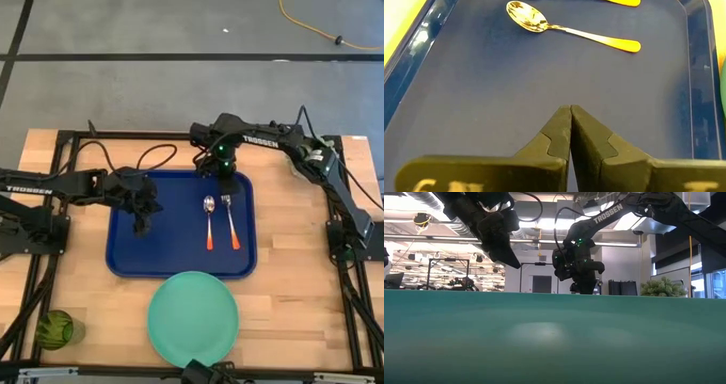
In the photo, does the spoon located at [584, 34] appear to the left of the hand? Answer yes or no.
no
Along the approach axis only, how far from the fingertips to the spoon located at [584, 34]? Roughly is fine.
It's 18 cm.
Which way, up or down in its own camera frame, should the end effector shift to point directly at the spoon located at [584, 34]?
Shift up.
